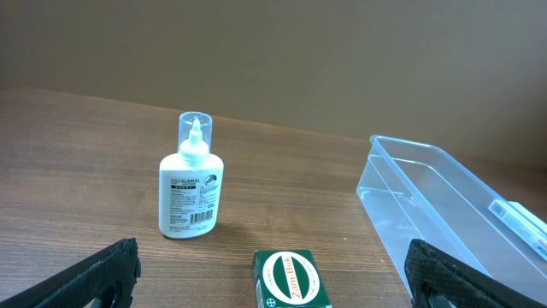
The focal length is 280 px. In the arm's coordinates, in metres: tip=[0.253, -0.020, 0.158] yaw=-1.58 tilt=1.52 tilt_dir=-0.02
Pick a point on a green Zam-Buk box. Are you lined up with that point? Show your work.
Green Zam-Buk box: at (291, 278)
Where the gripper would land if lowered straight down: below the picture
Offset right in the picture ~ 0.051 m
Offset up in the picture ~ 0.106 m
Picture right, in the arm's axes = (cos(yaw), sin(yaw)) = (cos(-1.58), sin(-1.58)) = (-0.009, -1.000)
Picture up, in the arm's axes = (-sin(yaw), cos(yaw)) = (1.000, -0.009)
Move = offset right * picture right + offset up * picture up = 0.051 * (-0.009, -1.000) + 0.106 * (1.000, -0.009) = (0.106, -0.052) m
New position = tip + move = (0.253, -0.020) + (0.106, -0.052) = (0.359, -0.072) m
Length of the move = sqrt(0.106**2 + (-0.052)**2) = 0.118 m
Lined up (within 0.02 m)? 0.118 >= 0.02, so no
